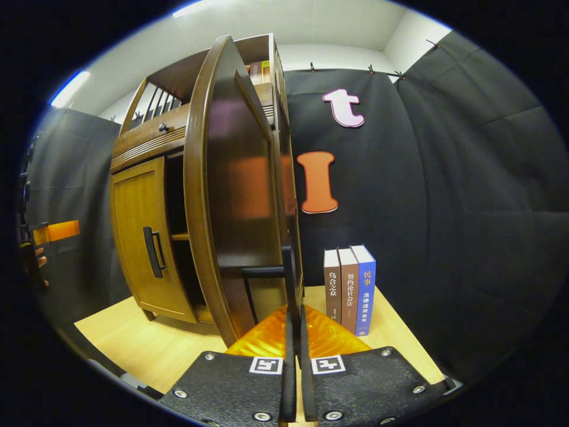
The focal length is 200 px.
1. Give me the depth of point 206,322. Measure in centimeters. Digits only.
46.9
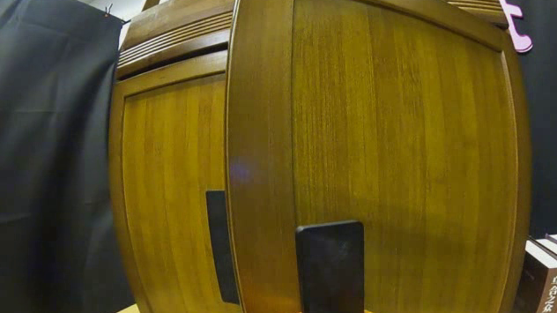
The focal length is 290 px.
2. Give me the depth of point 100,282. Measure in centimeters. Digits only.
83.3
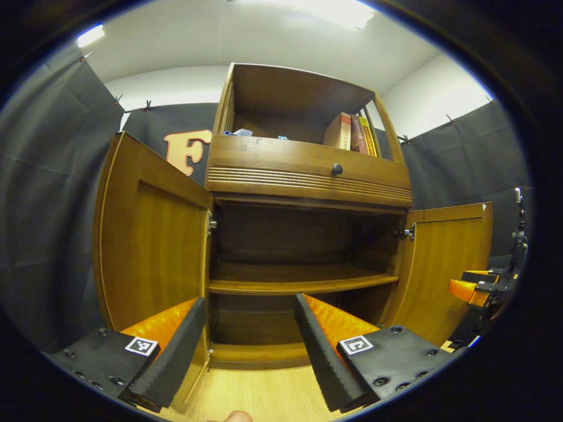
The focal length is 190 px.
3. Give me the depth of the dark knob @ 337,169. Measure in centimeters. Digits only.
40.9
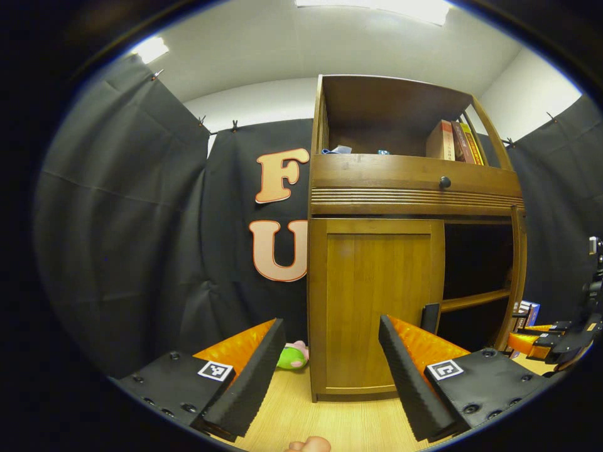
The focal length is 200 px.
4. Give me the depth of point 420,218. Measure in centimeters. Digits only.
35.0
